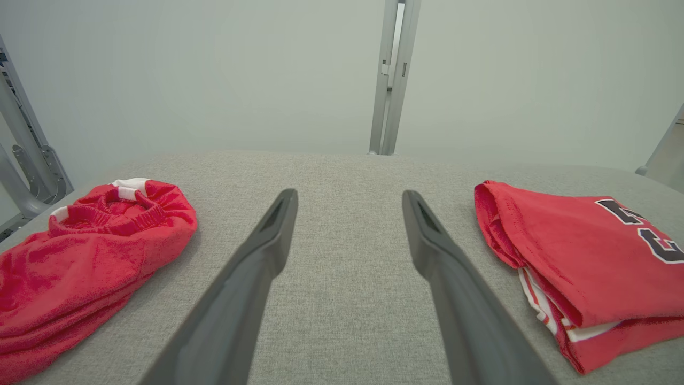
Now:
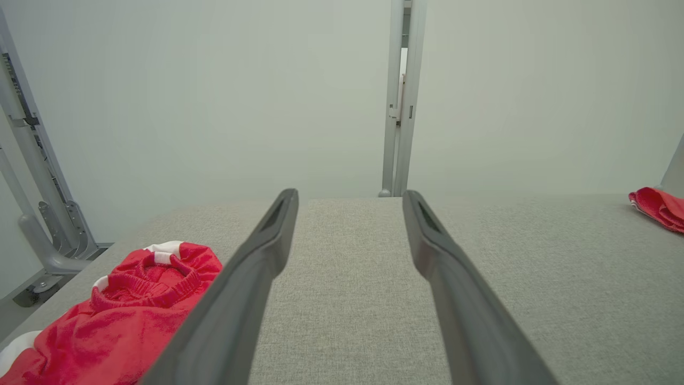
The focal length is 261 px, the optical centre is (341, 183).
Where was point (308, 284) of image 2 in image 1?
hidden
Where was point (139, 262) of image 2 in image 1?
[101, 195]
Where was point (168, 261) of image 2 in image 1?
[133, 197]
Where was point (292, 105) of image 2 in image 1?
[279, 53]
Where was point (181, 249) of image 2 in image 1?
[148, 186]
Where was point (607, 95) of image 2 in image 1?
[607, 68]
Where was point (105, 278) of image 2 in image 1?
[64, 208]
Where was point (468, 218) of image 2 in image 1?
[449, 176]
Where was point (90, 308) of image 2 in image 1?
[47, 237]
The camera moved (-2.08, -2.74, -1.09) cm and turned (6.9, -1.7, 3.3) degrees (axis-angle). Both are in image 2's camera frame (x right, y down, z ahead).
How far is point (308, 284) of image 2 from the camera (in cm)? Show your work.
In image 1: hidden, so can't triangulate
Estimated depth ≈ 29.4 cm
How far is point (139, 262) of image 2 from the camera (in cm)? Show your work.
In image 1: (101, 195)
Lens distortion: too large to triangulate
Estimated depth ≈ 28.2 cm
